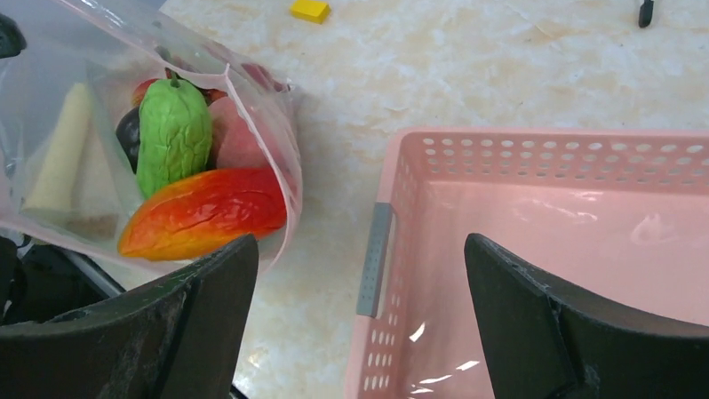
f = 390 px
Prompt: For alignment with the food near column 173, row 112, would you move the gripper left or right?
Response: left

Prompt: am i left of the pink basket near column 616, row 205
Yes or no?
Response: yes

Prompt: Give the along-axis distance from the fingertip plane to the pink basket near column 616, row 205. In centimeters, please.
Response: about 11.1 centimetres

